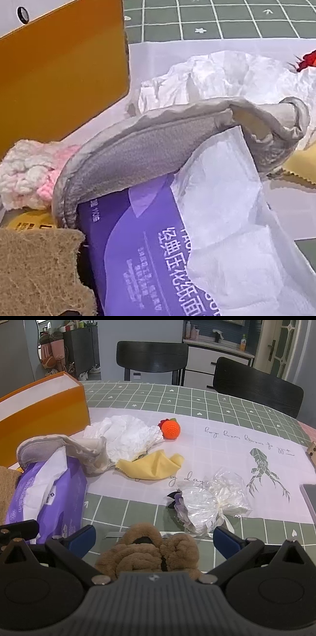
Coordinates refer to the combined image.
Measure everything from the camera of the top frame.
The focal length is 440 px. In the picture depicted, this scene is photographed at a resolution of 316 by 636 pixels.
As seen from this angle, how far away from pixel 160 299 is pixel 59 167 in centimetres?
13.0

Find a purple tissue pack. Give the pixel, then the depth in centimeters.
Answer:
(193, 306), 17.0 centimeters

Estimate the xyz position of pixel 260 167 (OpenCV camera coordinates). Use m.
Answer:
(0.061, 0.005, 0.254)

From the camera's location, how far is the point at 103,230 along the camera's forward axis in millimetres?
216

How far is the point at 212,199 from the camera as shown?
0.208m

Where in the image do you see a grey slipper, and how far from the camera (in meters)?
[169, 148], 0.223 meters

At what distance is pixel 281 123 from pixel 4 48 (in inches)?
7.84

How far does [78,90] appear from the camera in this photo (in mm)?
376

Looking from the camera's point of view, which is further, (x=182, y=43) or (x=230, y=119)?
(x=182, y=43)

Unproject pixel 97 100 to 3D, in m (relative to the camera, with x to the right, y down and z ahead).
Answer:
(-0.056, -0.054, 0.400)

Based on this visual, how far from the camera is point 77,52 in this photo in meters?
0.353

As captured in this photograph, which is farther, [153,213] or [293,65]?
[293,65]

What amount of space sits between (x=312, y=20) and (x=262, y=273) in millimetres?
467

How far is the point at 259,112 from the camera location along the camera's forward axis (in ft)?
0.723

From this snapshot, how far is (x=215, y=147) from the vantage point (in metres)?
0.222

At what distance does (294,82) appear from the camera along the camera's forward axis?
0.378 metres

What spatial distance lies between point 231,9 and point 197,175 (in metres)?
0.416

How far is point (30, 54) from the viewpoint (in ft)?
1.042

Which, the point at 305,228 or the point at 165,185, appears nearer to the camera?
the point at 165,185
